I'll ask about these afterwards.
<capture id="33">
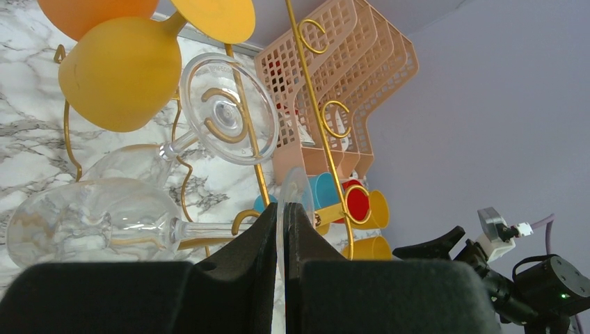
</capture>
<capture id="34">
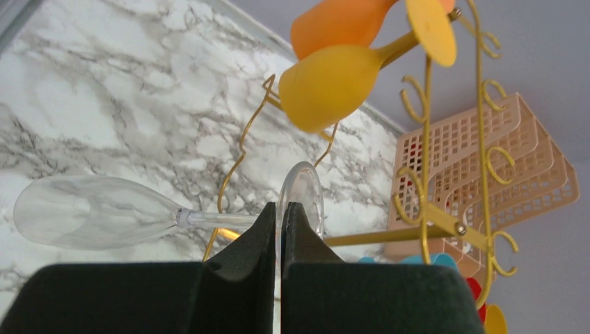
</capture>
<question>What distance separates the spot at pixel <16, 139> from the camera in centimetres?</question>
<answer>33.2</answer>
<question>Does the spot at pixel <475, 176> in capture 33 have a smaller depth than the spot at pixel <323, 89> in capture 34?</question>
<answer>Nope</answer>
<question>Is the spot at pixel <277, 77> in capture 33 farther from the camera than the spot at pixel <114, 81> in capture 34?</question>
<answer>Yep</answer>
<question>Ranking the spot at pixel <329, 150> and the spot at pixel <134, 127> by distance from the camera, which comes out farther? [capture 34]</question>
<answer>spot at pixel <329, 150></answer>
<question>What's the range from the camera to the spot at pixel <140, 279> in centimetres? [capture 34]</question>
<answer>3.2</answer>
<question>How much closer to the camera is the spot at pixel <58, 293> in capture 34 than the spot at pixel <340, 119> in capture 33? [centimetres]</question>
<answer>80.1</answer>
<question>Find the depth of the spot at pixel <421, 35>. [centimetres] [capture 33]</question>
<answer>89.1</answer>
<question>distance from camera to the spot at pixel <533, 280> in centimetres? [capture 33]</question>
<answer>43.1</answer>
